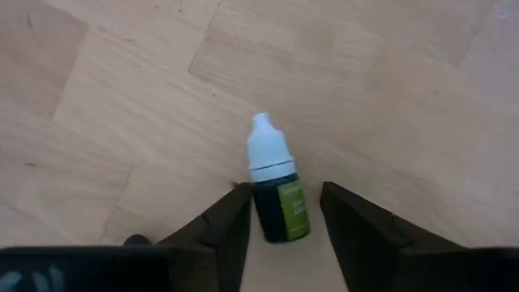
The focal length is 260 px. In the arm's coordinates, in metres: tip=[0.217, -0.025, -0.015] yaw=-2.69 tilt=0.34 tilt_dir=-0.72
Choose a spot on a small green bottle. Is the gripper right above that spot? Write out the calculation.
Small green bottle: pixel (274, 186)
Spot straight below the gripper: (286, 191)
Gap right in the image: about -0.003 m
Gap up in the image: about 0.005 m
Image right, in the arm's axes = (cos(yaw), sin(yaw)) = (cos(-2.69), sin(-2.69)) = (-0.900, -0.436)
Image up, in the arm's axes = (-sin(yaw), cos(yaw)) = (0.436, -0.900)
Move = gap right * image right + gap up * image up = -0.003 * (-0.900, -0.436) + 0.005 * (0.436, -0.900) = (0.005, -0.003) m
New position = tip + move = (0.217, -0.025) + (0.005, -0.003) = (0.222, -0.028) m
Length of the move = sqrt(0.005^2 + (-0.003)^2) = 0.006 m
Lined up (within 0.02 m)? 0.006 < 0.02, so yes
